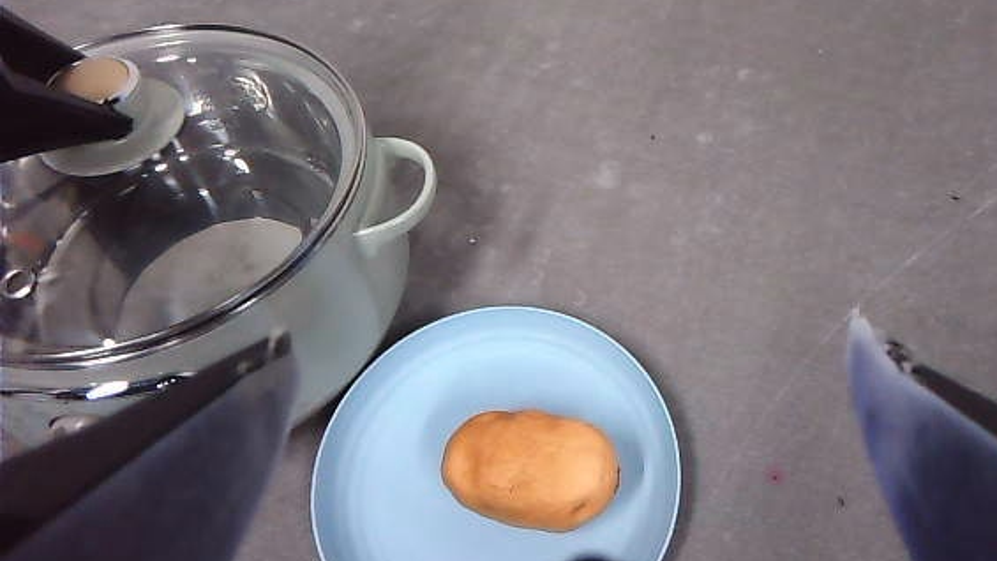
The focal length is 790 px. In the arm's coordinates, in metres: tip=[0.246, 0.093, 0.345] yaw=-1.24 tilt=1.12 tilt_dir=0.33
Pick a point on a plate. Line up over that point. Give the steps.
Plate: pixel (408, 450)
Going straight down, the gripper lands: below the picture
Error right in the picture ≈ -0.091 m
Error up in the picture ≈ 0.137 m
Picture right, in the arm's axes = (cos(yaw), sin(yaw)) = (cos(-1.24), sin(-1.24)) = (0.325, -0.946)
Picture up, in the arm's axes = (-sin(yaw), cos(yaw)) = (0.946, 0.325)
Move = error right × picture right + error up × picture up = -0.091 × (0.325, -0.946) + 0.137 × (0.946, 0.325) = (0.100, 0.131) m
New position = tip + move = (0.246, 0.093) + (0.100, 0.131) = (0.346, 0.224) m
Distance to move = √(0.100² + 0.131²) = 0.165 m
Already lined up (within 0.02 m)? 0.165 ≥ 0.02, so no
